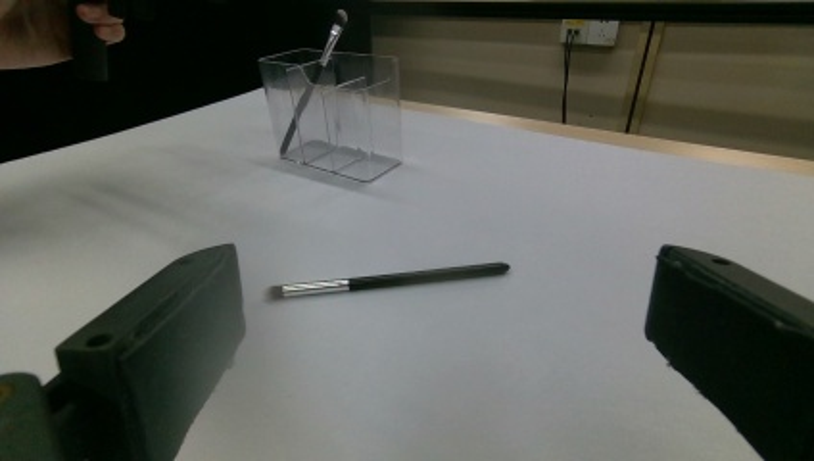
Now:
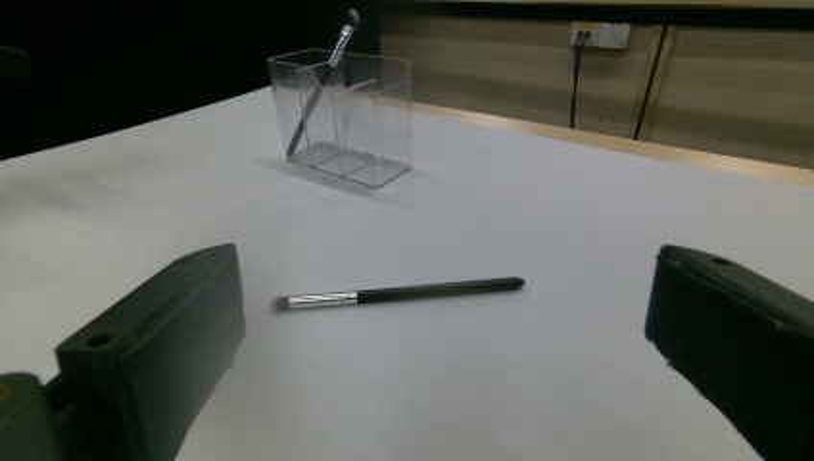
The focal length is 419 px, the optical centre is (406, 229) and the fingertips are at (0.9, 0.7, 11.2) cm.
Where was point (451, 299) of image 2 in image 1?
[439, 285]
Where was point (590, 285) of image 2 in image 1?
[575, 269]
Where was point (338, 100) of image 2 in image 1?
[329, 98]
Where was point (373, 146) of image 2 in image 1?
[363, 143]
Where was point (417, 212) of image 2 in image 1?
[407, 204]
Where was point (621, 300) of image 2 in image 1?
[606, 284]
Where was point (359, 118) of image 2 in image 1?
[350, 115]
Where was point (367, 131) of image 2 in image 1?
[358, 128]
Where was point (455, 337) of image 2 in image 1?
[444, 319]
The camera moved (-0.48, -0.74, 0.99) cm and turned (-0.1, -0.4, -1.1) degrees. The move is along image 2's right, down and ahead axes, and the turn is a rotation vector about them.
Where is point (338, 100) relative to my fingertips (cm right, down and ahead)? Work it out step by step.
In image 1: (329, 98)
Lens distortion: small
Without the rotation = (329, 98) rotated by (0.1, 0.4, 1.1) degrees = (335, 96)
Disparity in y = 96 - 100 = -4 px, too small to triangulate
Estimated depth ≈ 34.7 cm
Right of the camera = (x - centre x) × depth / focal length = (338 - 406) × 34.7 / 419 = -5.6 cm
Down from the camera = (y - centre y) × depth / focal length = (100 - 229) × 34.7 / 419 = -10.7 cm
From the fingertips = (right, down, depth) - fingertips = (-5.6, -10.7, 34.7) - (0.9, 0.7, 11.2) = (-6.5, -11.4, 23.5) cm
Would closing now pinch that exact spot? no
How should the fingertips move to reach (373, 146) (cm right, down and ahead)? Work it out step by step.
In image 1: (363, 143)
Lens distortion: small
Without the rotation = (363, 143) rotated by (0.1, 0.4, 1.1) degrees = (368, 142)
Disparity in x = 368 - 373 = -5 px, too small to triangulate
Estimated depth ≈ 35.4 cm
Right of the camera = (x - centre x) × depth / focal length = (373 - 406) × 35.4 / 419 = -2.8 cm
Down from the camera = (y - centre y) × depth / focal length = (146 - 229) × 35.4 / 419 = -7.0 cm
From the fingertips = (right, down, depth) - fingertips = (-2.8, -7.0, 35.4) - (0.9, 0.7, 11.2) = (-3.7, -7.7, 24.2) cm
Would closing now pinch that exact spot? no
